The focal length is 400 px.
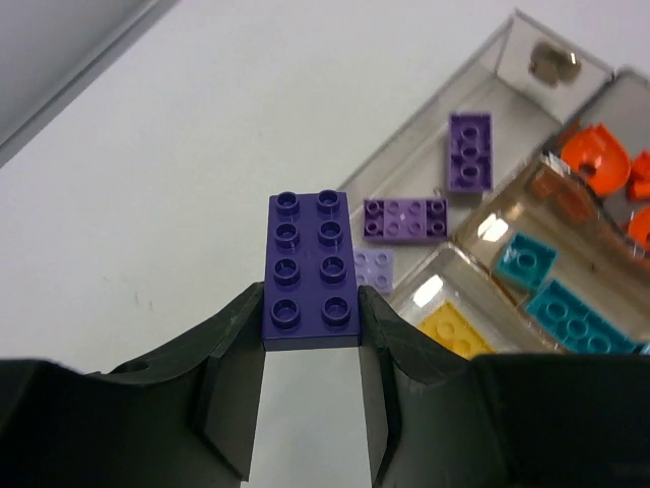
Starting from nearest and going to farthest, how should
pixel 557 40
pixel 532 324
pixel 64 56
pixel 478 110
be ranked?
pixel 532 324 → pixel 557 40 → pixel 478 110 → pixel 64 56

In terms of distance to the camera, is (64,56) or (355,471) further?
(64,56)

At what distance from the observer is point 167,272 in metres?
0.35

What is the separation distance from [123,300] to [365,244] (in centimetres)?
21.8

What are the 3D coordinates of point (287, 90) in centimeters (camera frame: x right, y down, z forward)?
(-3.7, -14.6, 36.5)

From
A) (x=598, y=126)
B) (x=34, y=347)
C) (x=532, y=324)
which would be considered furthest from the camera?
(x=34, y=347)

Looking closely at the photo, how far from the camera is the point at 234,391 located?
0.312 feet

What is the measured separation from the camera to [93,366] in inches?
13.33

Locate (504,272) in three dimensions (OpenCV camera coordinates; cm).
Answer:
(12.2, 1.6, 27.4)

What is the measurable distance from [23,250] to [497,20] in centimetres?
48.6

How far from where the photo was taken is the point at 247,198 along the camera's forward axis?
0.35m

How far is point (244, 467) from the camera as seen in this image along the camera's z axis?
10.7 cm

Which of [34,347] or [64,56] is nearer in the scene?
[34,347]

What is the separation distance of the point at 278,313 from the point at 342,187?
212 millimetres

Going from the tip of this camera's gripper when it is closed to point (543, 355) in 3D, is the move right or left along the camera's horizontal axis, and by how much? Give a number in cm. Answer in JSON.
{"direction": "right", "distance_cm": 2.5}

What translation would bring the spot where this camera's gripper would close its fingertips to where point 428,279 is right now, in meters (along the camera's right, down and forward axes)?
(0.082, 0.006, 0.153)

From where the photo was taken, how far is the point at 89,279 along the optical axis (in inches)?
14.10

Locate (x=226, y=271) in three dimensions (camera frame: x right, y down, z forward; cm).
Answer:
(-8.5, 1.9, 33.6)

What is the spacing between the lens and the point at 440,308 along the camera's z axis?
289mm

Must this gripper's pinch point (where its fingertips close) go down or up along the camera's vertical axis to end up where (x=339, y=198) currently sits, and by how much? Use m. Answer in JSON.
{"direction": "up", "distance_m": 0.036}

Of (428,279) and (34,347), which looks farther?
(34,347)

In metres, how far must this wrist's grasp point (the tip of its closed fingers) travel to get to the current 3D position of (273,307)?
0.03

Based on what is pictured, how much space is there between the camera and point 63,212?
379 mm

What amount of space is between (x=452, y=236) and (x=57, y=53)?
0.44 meters

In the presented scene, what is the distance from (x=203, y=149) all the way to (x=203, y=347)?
31.5 centimetres

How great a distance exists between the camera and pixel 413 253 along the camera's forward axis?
0.31 meters

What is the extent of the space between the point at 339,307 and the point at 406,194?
0.21 meters
